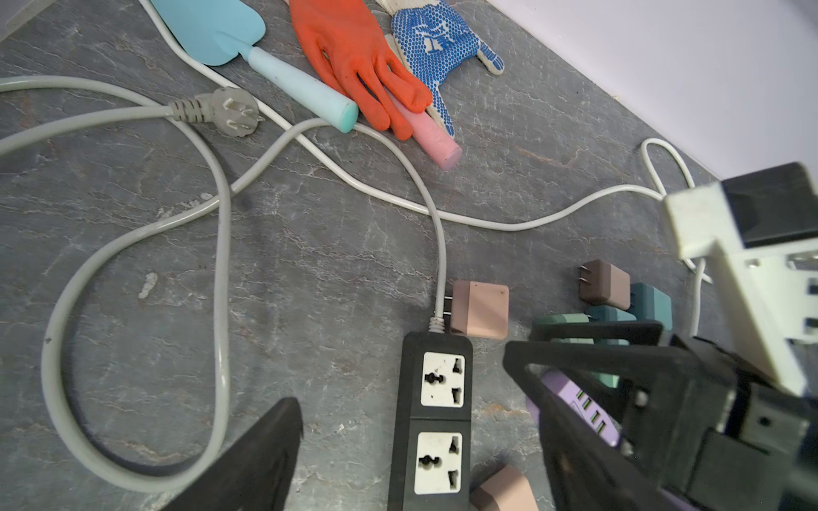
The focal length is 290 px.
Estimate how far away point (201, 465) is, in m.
0.17
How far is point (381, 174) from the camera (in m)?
0.28
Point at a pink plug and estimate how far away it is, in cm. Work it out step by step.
Pixel: (482, 310)
Endpoints: (451, 307), (508, 312)
Span in the image = √((508 − 451)² + (312 − 307)²) = 57 px
Real span ≈ 4.7 cm
Distance = focal length × real span / span in the image = 290 × 4.7 / 57 = 23.9 cm
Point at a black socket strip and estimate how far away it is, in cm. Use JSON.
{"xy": [438, 413], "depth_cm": 20.7}
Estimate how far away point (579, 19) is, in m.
0.40
